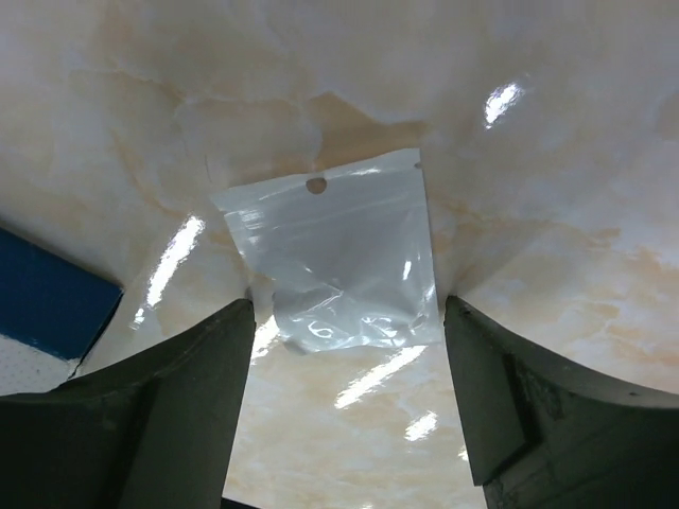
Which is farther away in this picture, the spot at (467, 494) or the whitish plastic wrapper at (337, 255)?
the spot at (467, 494)
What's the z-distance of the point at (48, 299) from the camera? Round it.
13cm
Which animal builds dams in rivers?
The beaver
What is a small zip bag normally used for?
It is used to hold and protect small items.
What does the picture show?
A small whitish plastic zip bag lies on a shiny marble-patterned surface between two dark gripper fingers, with part of a blue and white object at the left.
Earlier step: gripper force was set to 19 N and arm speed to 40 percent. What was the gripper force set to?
The gripper force was set to 19 N.
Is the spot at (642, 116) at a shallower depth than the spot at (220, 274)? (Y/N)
Y
